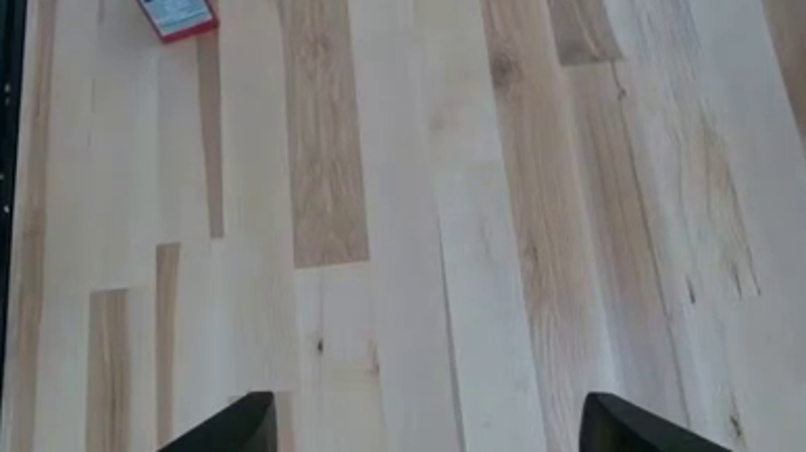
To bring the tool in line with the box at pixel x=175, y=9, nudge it left.
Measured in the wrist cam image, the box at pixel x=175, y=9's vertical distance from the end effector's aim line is 8 centimeters up.
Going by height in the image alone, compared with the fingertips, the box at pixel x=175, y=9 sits higher.
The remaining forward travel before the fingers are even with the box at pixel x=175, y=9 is 38 centimeters.
